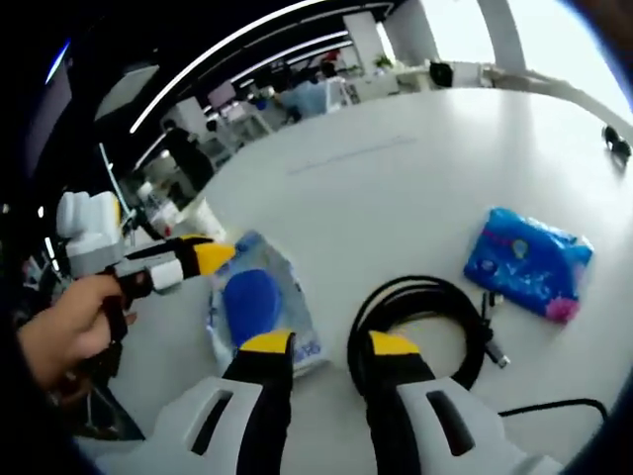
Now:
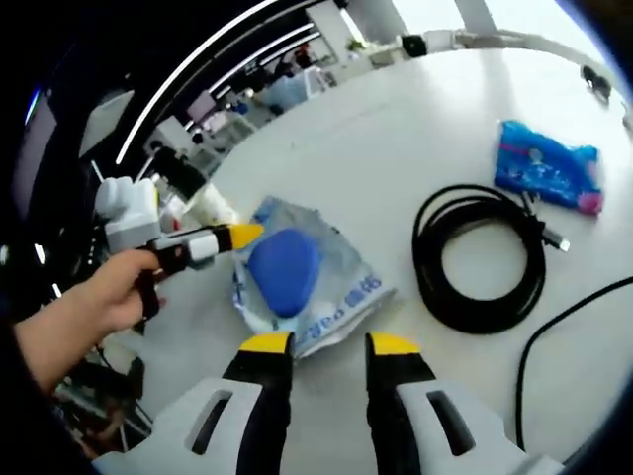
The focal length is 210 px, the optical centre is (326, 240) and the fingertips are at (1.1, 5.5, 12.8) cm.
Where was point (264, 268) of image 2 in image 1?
[234, 301]
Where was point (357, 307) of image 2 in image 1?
[297, 364]
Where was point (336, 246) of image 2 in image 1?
[295, 304]
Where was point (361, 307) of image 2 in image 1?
[300, 366]
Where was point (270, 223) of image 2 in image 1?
[248, 258]
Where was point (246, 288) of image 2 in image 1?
[218, 313]
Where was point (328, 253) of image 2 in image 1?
[287, 308]
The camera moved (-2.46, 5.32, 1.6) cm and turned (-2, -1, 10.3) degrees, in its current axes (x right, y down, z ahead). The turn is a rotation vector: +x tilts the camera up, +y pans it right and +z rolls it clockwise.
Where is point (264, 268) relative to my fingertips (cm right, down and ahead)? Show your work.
Same point in image 1: (234, 301)
Lens distortion: too large to triangulate
Depth by eye: about 20.9 cm
Right of the camera: about -6.4 cm
Down from the camera: about 2.9 cm
From the fingertips = (right, down, depth) - fingertips = (-6.4, 2.9, 20.9) - (1.1, 5.5, 12.8) = (-7.5, -2.6, 8.1) cm
Would the fingertips close on that exact spot? no
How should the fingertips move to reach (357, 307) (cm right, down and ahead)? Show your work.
Same point in image 1: (297, 364)
Lens distortion: too large to triangulate
Depth by eye: about 13.3 cm
Right of the camera: about 2.1 cm
Down from the camera: about 4.4 cm
From the fingertips = (right, down, depth) - fingertips = (2.1, 4.4, 13.3) - (1.1, 5.5, 12.8) = (1.0, -1.1, 0.5) cm
Would the fingertips close on that exact spot? maybe
